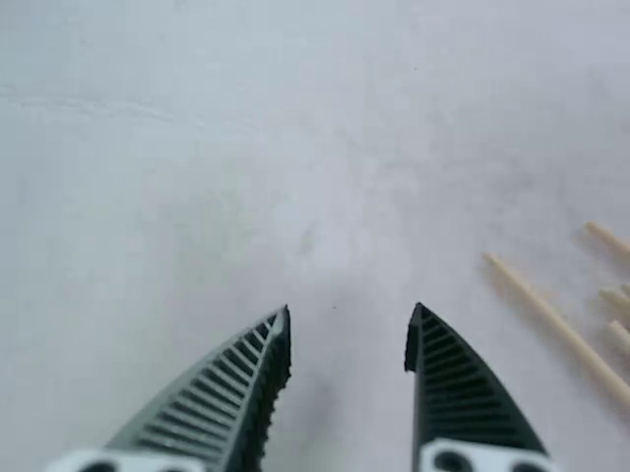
3D distance between the point at x=374, y=350 and the point at x=271, y=335: 0.047 meters
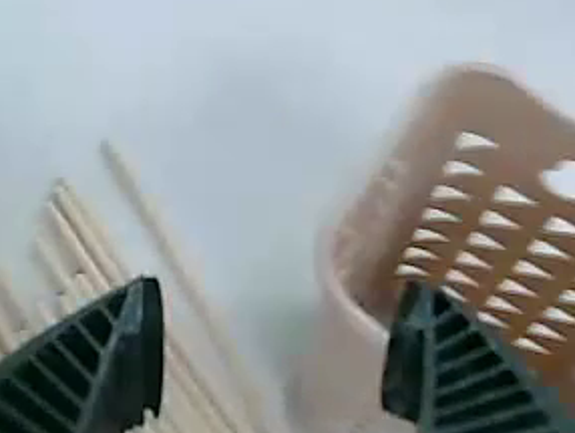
3D distance between the point at x=527, y=331 and the point at x=153, y=43: 0.218 meters
